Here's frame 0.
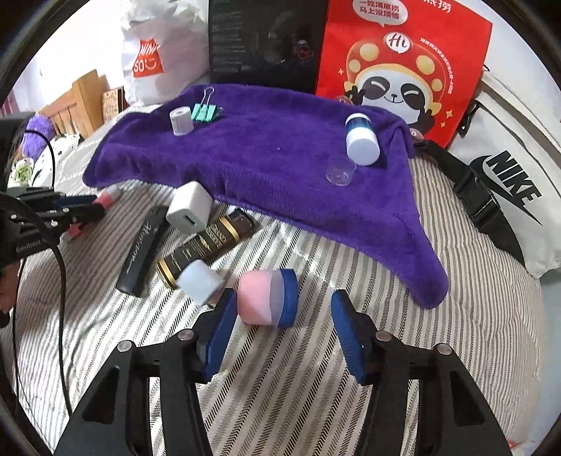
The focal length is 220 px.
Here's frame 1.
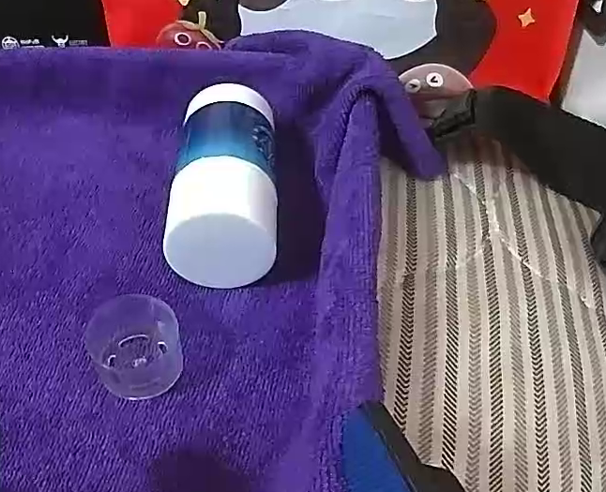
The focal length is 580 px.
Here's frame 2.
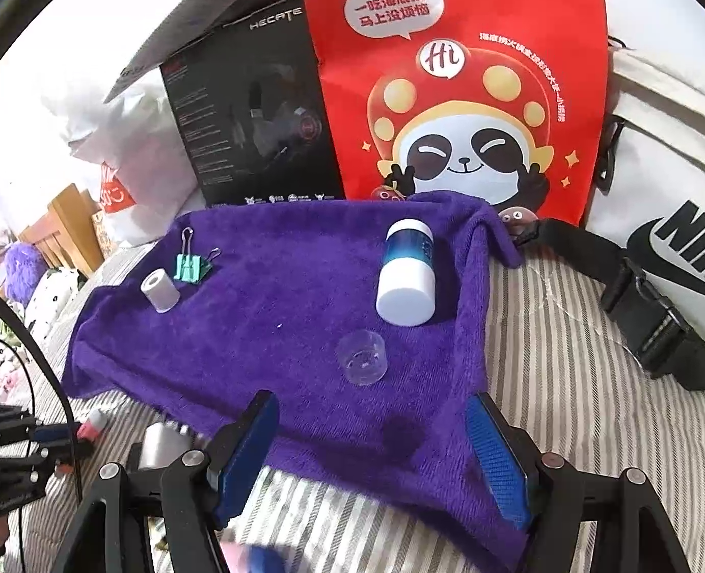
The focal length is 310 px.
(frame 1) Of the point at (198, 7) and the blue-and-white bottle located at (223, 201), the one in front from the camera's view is the blue-and-white bottle located at (223, 201).
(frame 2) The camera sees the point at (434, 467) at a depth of 0.10 metres.
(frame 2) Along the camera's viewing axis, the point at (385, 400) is 0.16 metres out.
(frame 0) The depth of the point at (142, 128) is 0.21 metres.
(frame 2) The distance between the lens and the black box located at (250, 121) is 0.28 metres.
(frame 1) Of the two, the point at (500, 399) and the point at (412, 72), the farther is the point at (412, 72).
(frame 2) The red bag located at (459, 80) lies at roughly 0.18 metres from the camera.
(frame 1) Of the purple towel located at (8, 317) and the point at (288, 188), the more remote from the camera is the point at (288, 188).
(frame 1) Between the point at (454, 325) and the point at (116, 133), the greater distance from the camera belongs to the point at (116, 133).
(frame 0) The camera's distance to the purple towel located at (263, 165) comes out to 0.20 metres.
